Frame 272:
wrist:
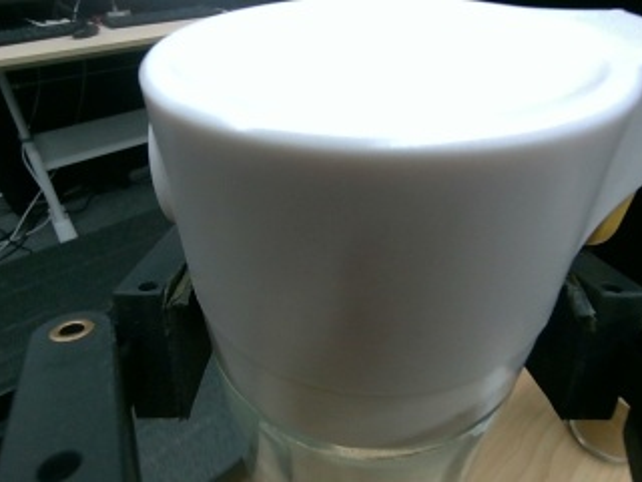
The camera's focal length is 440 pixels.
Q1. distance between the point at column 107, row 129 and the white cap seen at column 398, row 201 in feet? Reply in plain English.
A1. The real-world distance between the point at column 107, row 129 and the white cap seen at column 398, row 201 is approximately 6.9 feet.

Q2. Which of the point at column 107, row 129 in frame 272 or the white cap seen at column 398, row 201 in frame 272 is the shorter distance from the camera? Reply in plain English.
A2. Looking at the point at column 107, row 129 in frame 272 and the white cap seen at column 398, row 201 in frame 272, the camera sits closer to the white cap seen at column 398, row 201 in frame 272.

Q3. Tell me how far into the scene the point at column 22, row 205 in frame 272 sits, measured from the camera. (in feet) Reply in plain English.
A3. The scene depth at the point at column 22, row 205 in frame 272 is 6.1 feet.

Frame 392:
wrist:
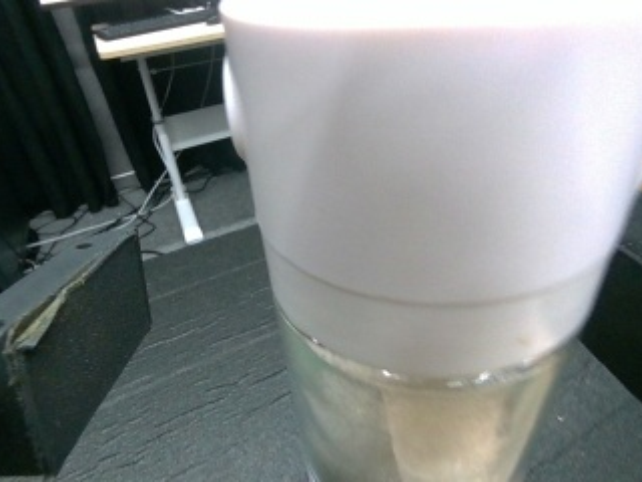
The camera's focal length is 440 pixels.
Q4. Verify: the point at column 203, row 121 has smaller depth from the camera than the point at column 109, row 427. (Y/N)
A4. N

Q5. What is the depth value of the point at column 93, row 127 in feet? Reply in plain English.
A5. The distance from the camera to the point at column 93, row 127 is 6.5 feet.

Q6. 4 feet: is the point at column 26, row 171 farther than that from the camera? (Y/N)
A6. Y

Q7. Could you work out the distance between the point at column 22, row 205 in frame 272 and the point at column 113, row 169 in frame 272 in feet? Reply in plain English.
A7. The distance of the point at column 22, row 205 in frame 272 from the point at column 113, row 169 in frame 272 is about 1.3 feet.

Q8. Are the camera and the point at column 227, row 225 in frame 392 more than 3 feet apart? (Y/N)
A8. Y

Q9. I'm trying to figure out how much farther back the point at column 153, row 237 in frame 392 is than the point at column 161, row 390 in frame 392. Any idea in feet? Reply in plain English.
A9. The extra depth of the point at column 153, row 237 in frame 392 over the point at column 161, row 390 in frame 392 is 4.5 feet.

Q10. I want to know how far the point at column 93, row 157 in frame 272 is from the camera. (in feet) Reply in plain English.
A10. The camera is separated from the point at column 93, row 157 in frame 272 by 5.9 feet.

